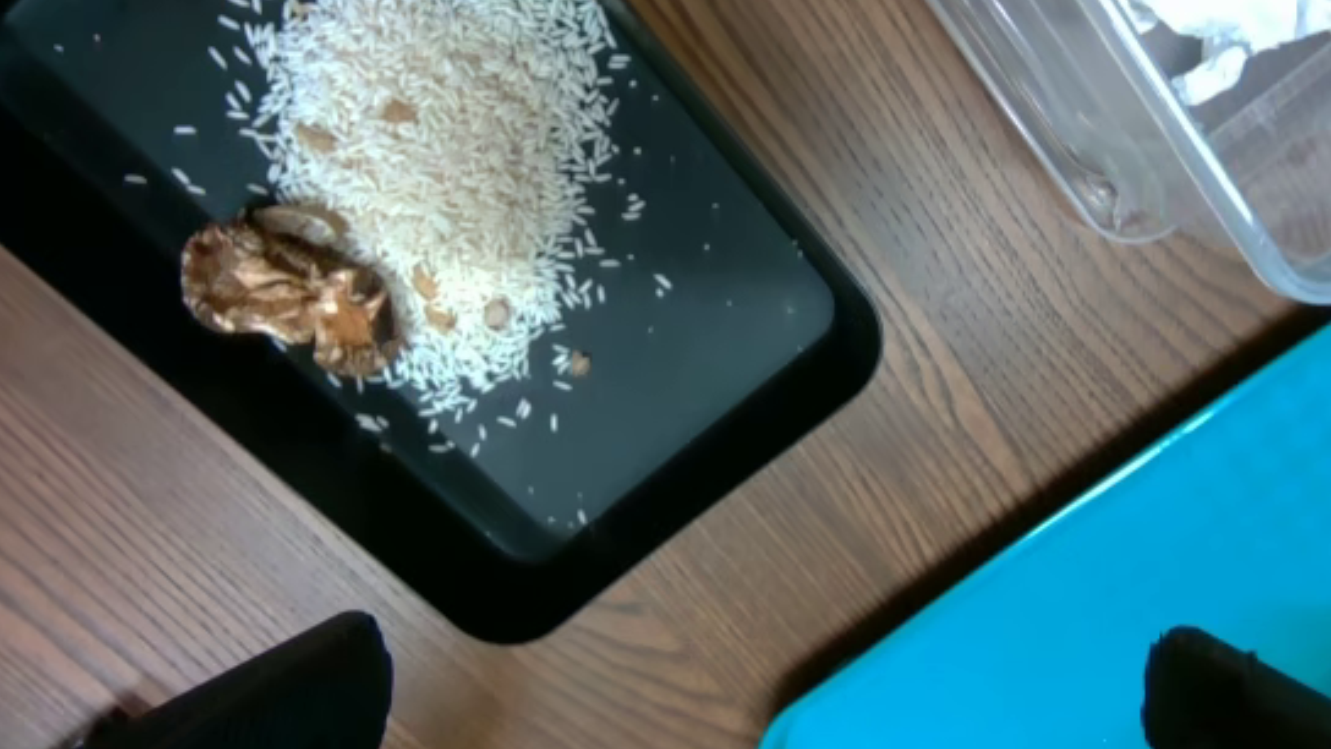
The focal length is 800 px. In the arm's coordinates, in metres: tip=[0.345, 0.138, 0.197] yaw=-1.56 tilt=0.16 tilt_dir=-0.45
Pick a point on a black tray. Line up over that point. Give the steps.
Black tray: pixel (732, 361)
Going straight down, the gripper lands at: (730, 297)
Offset right in the picture ≈ 0.001 m
Offset up in the picture ≈ -0.024 m
Picture right, in the arm's axes = (cos(yaw), sin(yaw)) = (cos(-1.56), sin(-1.56)) = (0.011, -1.000)
Picture up, in the arm's axes = (-sin(yaw), cos(yaw)) = (1.000, 0.011)
Move = offset right * picture right + offset up * picture up = 0.001 * (0.011, -1.000) + (-0.024) * (1.000, 0.011) = (-0.024, -0.001) m
Target = tip + move = (0.345, 0.138) + (-0.024, -0.001) = (0.321, 0.137) m
Distance to move = sqrt((-0.024)^2 + (-0.001)^2) = 0.024 m
Lined up to begin with (within 0.02 m)? 0.024 >= 0.02, so no
